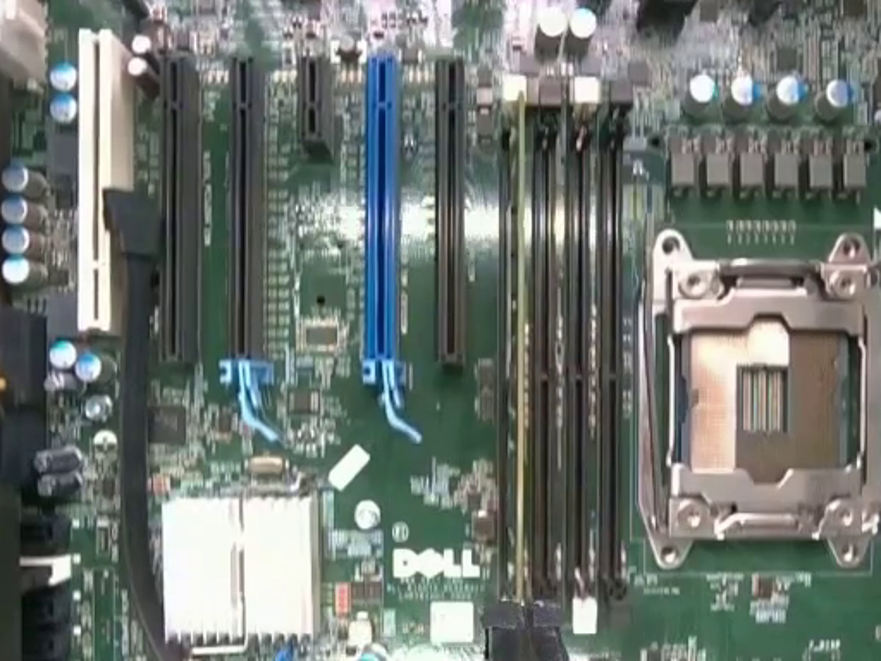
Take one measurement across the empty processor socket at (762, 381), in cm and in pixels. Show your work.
Actual span ≈ 8.4 cm
Endpoints: (762, 259), (762, 537)
Apparent span = 537 − 259 = 278 px
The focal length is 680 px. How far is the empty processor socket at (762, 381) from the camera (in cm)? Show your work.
Depth = focal length × actual span / apparent span = 680 × 8.4 / 278 = 20.5 cm
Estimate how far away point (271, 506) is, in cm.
20.2
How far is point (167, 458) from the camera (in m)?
0.208
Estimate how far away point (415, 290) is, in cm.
20.8
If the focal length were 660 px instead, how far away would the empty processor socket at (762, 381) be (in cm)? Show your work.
Depth = focal length × actual span / apparent span = 660 × 8.4 / 278 = 19.9 cm
